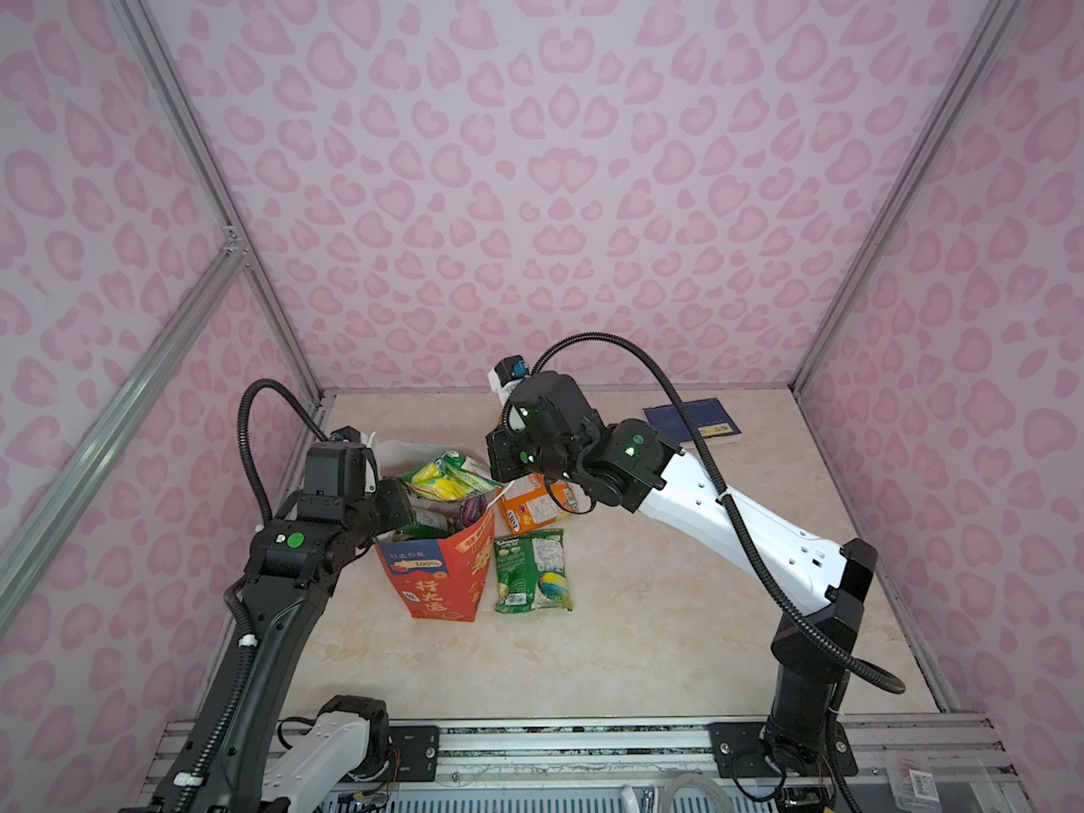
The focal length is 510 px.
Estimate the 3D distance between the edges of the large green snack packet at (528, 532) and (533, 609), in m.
0.140
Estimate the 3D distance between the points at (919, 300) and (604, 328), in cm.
57.6
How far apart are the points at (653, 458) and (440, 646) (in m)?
0.558
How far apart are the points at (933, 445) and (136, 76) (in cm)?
137.5
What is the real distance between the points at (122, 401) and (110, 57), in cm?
46.4
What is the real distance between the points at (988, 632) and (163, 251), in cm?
139.3
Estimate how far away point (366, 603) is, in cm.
89.7
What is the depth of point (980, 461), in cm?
79.5
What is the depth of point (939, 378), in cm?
86.7
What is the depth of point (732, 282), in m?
1.056
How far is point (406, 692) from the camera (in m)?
0.807
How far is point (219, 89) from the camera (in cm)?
77.7
